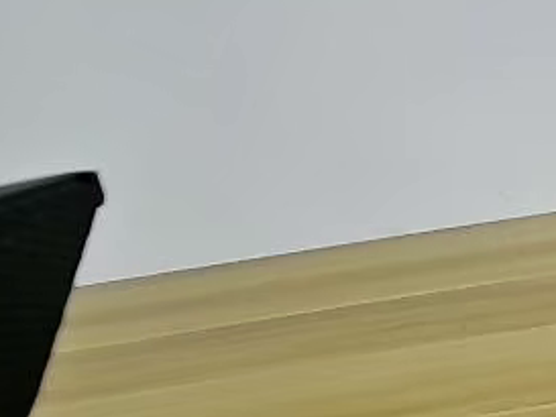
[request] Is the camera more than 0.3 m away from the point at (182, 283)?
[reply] yes
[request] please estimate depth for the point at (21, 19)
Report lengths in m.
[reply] 0.588
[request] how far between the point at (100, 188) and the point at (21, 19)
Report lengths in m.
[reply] 0.560
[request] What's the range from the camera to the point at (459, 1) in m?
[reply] 0.547
